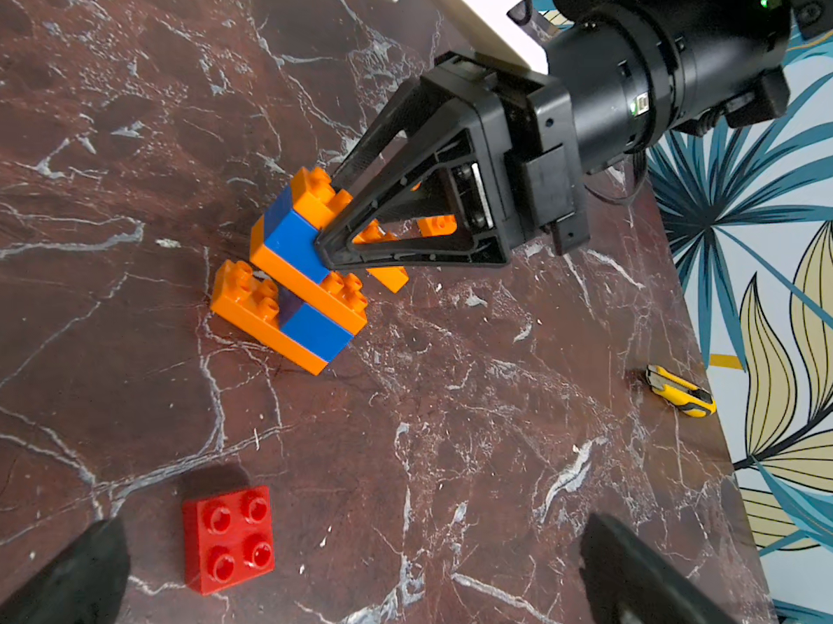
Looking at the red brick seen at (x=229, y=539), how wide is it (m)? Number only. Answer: 0.035
